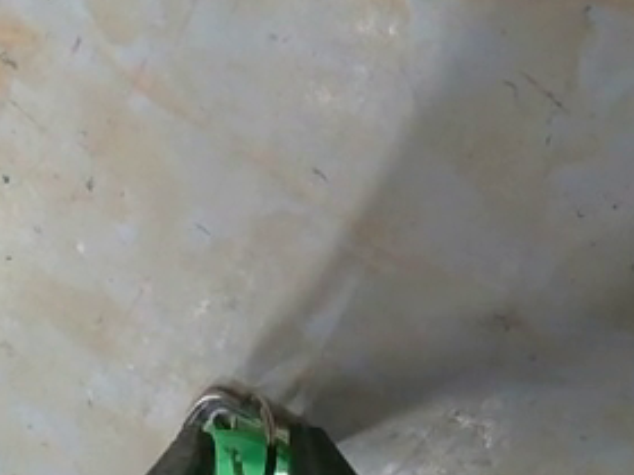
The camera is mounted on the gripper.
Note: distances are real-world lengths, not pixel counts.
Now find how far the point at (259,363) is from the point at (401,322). 2.8 centimeters
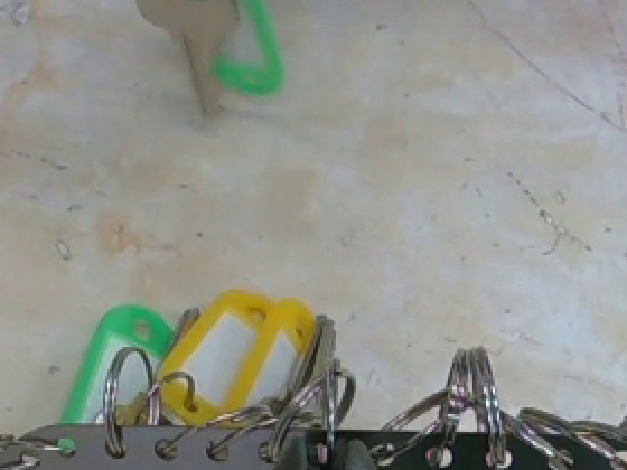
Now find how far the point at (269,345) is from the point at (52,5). 13.9 centimeters
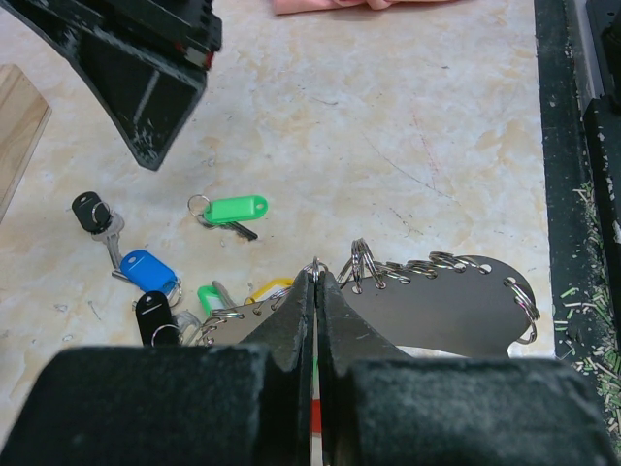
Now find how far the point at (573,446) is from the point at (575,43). 49.8 centimeters
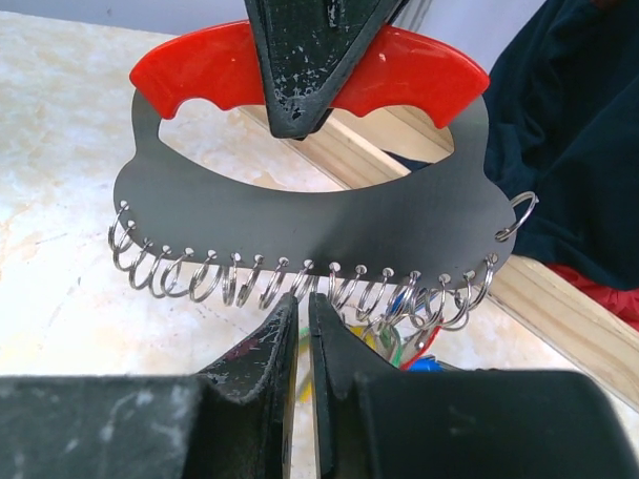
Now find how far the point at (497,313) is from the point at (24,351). 35.8 centimeters
